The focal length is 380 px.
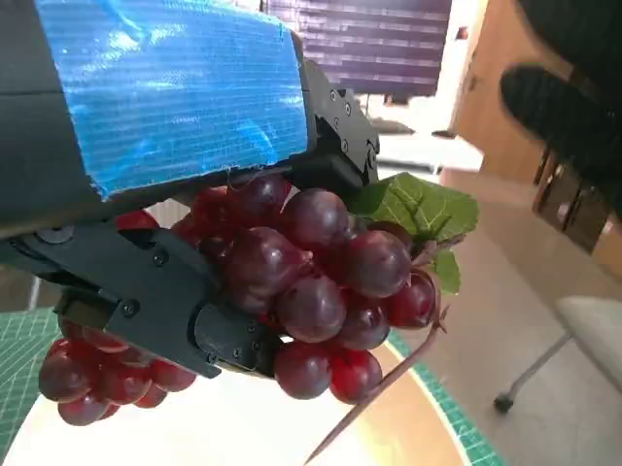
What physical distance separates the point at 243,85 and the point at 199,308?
0.166 ft

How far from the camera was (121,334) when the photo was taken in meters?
0.083

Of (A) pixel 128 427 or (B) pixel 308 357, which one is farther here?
(A) pixel 128 427

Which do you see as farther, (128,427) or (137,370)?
(128,427)

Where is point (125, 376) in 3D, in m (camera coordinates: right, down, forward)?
(-0.054, 0.041, 0.111)

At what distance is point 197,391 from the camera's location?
295 millimetres

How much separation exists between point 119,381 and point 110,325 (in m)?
0.040

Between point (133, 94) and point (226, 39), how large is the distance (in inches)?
0.80

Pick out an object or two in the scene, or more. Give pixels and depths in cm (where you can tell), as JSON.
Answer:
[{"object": "plate", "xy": [243, 427], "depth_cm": 27.5}, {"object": "grapes", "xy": [312, 282]}]

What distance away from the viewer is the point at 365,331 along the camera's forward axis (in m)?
0.103

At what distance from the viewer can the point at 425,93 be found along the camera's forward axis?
1.274 m

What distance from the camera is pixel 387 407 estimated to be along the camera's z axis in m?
0.275

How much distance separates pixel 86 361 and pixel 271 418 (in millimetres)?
207

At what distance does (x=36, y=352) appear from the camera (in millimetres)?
329

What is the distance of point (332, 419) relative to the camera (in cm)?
28.9

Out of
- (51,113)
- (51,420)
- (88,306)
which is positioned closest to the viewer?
(51,113)

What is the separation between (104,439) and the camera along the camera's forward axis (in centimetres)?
23.6

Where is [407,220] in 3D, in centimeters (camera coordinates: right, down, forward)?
(3.0, -0.4, 11.6)
